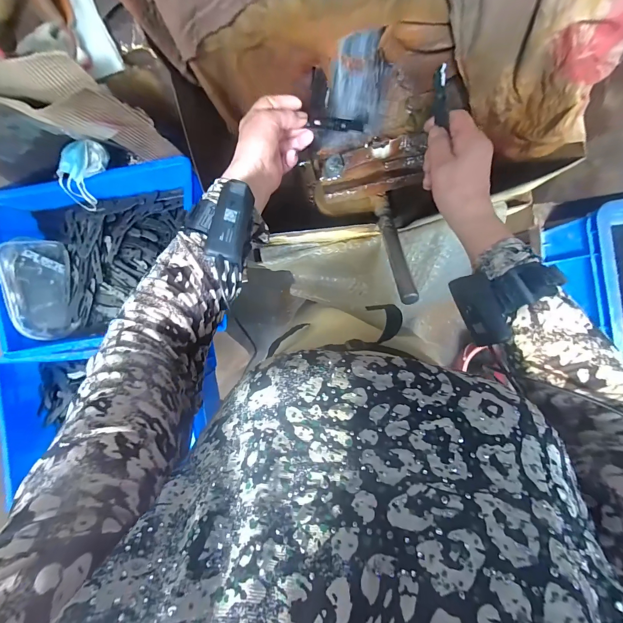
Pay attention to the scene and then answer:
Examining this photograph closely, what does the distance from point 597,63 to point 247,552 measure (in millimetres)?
572

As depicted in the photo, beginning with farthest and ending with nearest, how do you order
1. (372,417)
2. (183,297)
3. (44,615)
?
1. (183,297)
2. (372,417)
3. (44,615)

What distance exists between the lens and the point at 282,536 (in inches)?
5.86

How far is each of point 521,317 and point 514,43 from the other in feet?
1.243

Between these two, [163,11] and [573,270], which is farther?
[573,270]

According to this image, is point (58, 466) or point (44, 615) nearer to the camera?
point (44, 615)

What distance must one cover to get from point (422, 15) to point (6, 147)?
604mm

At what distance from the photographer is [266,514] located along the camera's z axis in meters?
0.154

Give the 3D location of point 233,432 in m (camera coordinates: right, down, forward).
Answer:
(-0.050, 0.077, 0.198)

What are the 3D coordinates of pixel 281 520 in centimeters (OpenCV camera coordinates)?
(-1.5, 10.4, 15.4)

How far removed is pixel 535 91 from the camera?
1.359ft

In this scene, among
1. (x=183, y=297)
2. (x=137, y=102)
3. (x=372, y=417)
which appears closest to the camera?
(x=372, y=417)

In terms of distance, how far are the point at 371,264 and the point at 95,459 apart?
45.8 cm

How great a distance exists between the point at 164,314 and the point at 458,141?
0.338m

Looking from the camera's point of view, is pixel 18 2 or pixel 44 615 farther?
pixel 18 2

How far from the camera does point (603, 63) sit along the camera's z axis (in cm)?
35.5

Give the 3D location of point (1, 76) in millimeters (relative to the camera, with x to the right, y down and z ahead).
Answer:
(-321, -243, 321)

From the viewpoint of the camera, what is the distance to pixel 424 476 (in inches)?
6.72

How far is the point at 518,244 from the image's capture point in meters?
0.304

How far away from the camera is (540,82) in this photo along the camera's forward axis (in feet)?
1.327

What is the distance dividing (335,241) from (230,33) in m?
0.295

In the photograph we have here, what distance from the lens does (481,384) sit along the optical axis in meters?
0.217

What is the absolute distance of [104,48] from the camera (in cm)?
37.6
